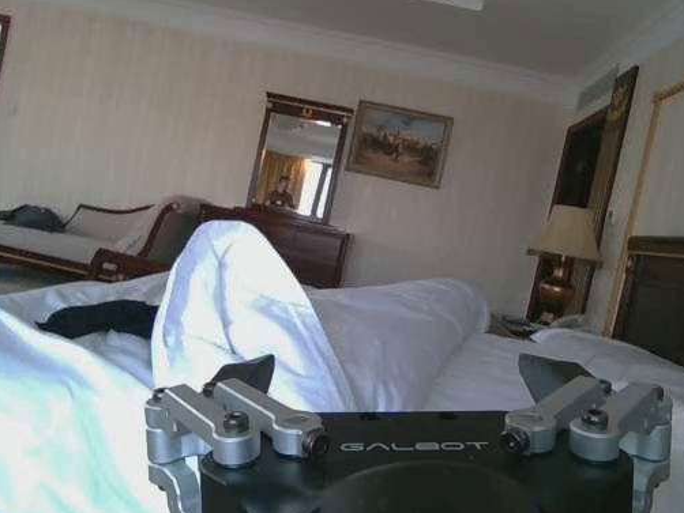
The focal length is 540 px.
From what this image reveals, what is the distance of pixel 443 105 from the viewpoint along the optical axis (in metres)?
4.29

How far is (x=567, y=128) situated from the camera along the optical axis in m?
4.21

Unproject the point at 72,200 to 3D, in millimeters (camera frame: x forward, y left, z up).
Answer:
(4571, 2249, 471)

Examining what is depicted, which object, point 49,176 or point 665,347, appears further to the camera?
point 49,176

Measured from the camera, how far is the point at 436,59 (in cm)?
427.5

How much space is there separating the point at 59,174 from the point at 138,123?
31.47 inches

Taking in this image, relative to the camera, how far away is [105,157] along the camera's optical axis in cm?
453.3

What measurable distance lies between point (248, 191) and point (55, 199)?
5.401 ft

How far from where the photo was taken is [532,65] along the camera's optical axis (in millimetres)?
4078

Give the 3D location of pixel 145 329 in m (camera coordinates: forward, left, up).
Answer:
(1.191, 0.428, -0.159)

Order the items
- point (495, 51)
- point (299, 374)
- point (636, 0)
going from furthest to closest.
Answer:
point (495, 51) → point (636, 0) → point (299, 374)

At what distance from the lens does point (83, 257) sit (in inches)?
152.86

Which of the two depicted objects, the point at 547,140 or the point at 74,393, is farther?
the point at 547,140

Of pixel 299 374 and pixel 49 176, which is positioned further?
pixel 49 176

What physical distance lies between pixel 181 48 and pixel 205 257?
13.111 feet

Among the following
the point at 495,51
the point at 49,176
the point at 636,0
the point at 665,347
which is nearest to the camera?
the point at 665,347

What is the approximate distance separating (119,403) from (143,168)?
3.97 metres

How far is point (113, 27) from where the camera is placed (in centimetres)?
447.3

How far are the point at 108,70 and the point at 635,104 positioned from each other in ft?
13.11

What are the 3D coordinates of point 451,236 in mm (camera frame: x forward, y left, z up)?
(4332, -890, 168)

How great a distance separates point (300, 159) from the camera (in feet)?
14.35

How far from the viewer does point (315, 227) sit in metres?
3.97

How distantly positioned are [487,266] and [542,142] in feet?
3.60
